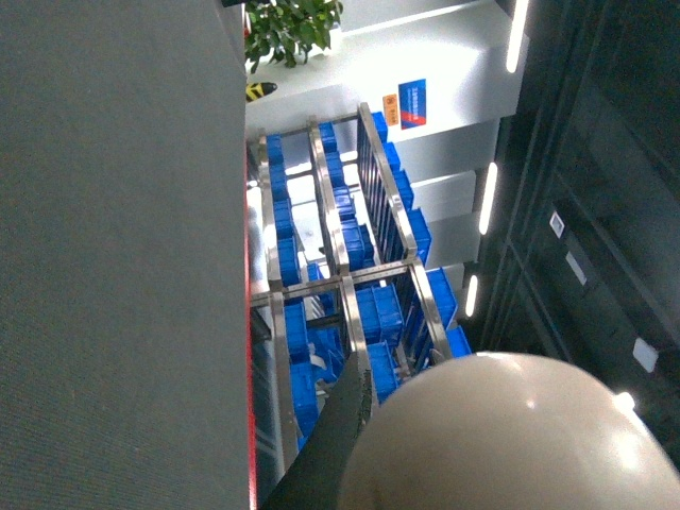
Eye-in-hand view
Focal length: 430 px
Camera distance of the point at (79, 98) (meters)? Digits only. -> 0.370
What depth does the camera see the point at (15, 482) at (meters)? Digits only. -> 0.231
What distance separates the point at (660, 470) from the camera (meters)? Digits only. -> 0.067
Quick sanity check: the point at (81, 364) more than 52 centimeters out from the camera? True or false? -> false
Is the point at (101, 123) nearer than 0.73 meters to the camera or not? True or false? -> true
